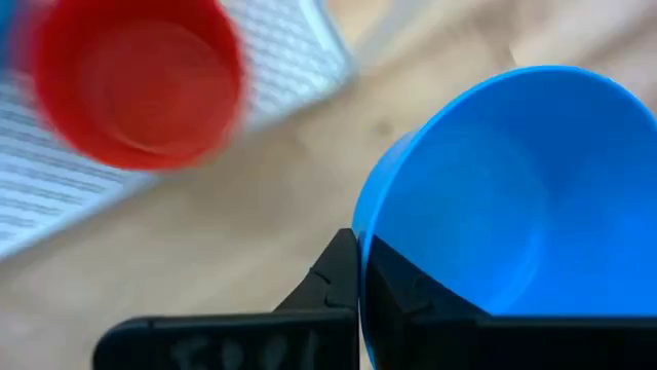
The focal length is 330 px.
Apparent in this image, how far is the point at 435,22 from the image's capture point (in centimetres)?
29.8

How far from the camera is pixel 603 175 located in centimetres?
12.7

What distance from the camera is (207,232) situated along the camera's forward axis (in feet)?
0.832

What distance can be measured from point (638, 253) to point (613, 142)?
0.044 metres

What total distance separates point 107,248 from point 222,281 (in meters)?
0.084

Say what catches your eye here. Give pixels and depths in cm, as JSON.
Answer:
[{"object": "red bowl", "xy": [134, 83], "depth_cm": 23.0}]

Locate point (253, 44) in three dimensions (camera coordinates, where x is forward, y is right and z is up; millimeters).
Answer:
(258, -61, 112)

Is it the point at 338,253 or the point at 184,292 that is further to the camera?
the point at 184,292

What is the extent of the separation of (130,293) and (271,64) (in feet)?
0.663

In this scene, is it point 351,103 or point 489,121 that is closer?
point 489,121

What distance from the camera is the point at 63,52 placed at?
203 millimetres

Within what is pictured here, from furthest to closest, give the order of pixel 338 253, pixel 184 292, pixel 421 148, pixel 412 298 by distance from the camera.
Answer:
pixel 184 292, pixel 421 148, pixel 338 253, pixel 412 298

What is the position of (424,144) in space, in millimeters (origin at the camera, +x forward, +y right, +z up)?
(123, 35, 16)

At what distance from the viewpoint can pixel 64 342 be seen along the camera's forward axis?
9.12 inches

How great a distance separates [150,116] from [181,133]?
2.4cm

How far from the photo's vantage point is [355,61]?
11.04 inches

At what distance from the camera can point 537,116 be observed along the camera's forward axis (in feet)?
0.395

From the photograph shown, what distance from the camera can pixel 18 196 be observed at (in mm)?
222
